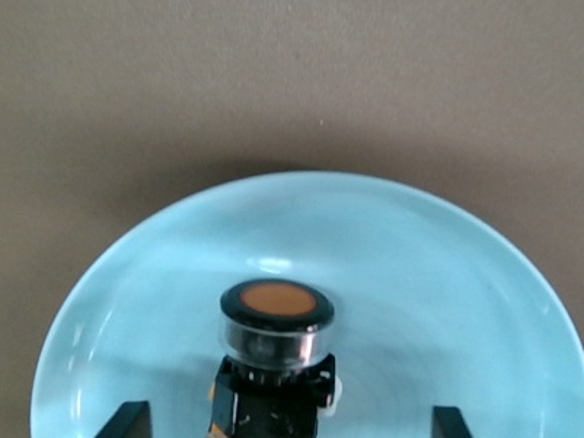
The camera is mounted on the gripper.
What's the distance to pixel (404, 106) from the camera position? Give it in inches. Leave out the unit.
6.9
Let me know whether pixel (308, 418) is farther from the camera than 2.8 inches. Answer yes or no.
Yes.
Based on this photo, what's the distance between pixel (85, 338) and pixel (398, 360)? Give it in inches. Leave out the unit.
4.1
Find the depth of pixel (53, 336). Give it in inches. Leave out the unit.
7.1
